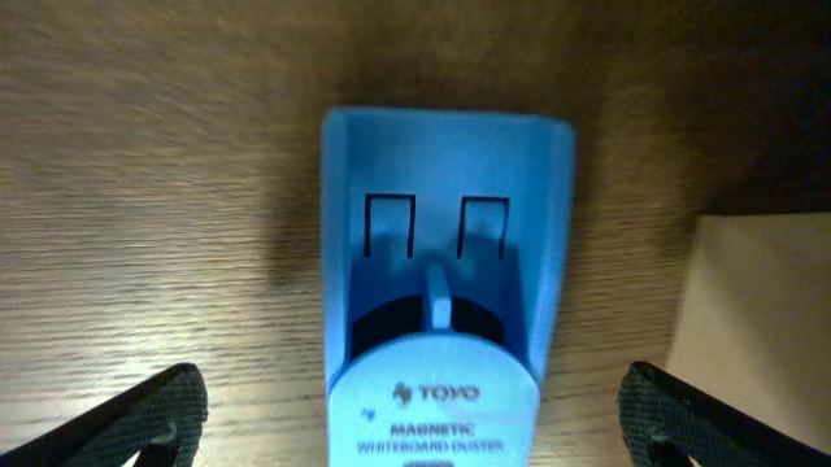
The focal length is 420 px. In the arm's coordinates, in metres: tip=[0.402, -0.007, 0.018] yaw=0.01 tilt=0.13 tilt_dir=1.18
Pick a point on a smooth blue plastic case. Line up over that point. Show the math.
Smooth blue plastic case: pixel (446, 183)
Going straight down, the gripper lands at: (412, 381)
Gap right in the image ≈ 0.008 m
Gap up in the image ≈ 0.042 m
Image right, in the arm's axes = (cos(yaw), sin(yaw)) = (cos(0.01), sin(0.01)) = (1.000, 0.010)
Image up, in the arm's axes = (-sin(yaw), cos(yaw)) = (-0.010, 1.000)
Move = gap right × image right + gap up × image up = 0.008 × (1.000, 0.010) + 0.042 × (-0.010, 1.000) = (0.008, 0.042) m
Target = tip + move = (0.402, -0.007) + (0.008, 0.042) = (0.410, 0.035) m
Length of the move = √(0.008² + 0.042²) = 0.043 m
Already lined up (within 0.02 m)? 0.043 ≥ 0.02, so no
